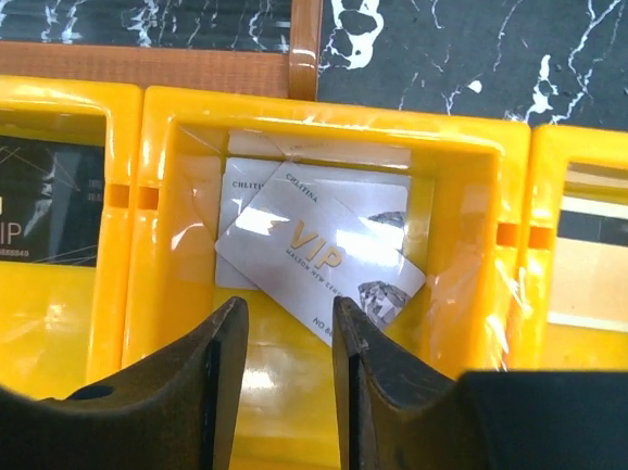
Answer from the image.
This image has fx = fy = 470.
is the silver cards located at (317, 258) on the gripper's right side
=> yep
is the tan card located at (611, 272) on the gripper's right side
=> yep
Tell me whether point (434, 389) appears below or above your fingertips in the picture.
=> Point (434, 389) appears below the fingertips in the picture.
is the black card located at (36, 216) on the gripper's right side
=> nope
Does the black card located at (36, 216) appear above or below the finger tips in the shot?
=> In the shot, the black card located at (36, 216) is above the finger tips.
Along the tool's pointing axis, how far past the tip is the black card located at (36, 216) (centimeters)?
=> Approx. 7 centimeters.
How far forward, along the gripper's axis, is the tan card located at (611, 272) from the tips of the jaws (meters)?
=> 0.05 meters more.
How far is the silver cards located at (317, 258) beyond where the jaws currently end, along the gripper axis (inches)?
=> About 2 inches.
